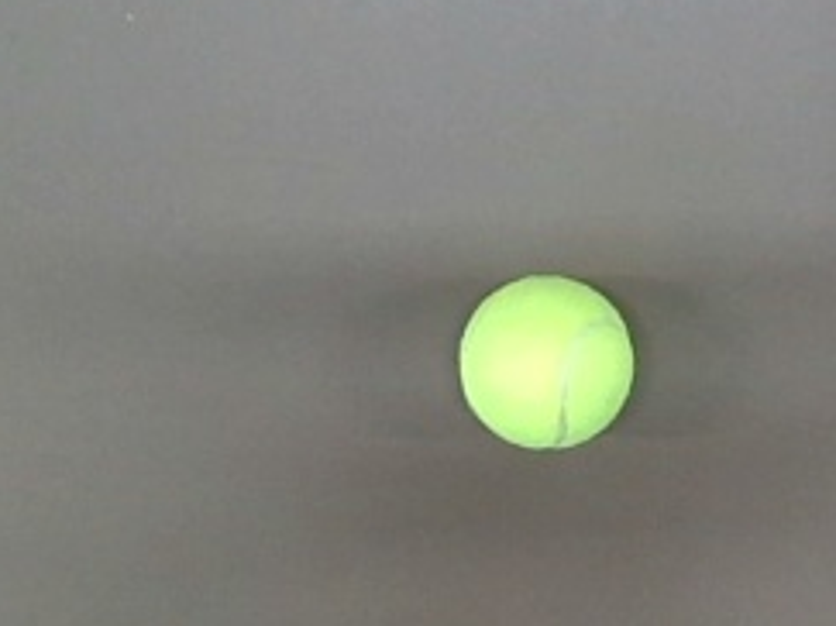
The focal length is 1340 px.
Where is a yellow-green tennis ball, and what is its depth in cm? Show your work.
Location: (545, 349)
Opposite edges: (545, 276), (545, 448)
Span in pixels = 448 - 276 = 172 px
True span: about 6.1 cm
Depth = focal length * true span / span in pixels = 1340 * 6.1 / 172 = 47.5 cm
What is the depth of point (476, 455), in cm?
52.4
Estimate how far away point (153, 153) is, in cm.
49.7
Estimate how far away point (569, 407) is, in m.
0.464
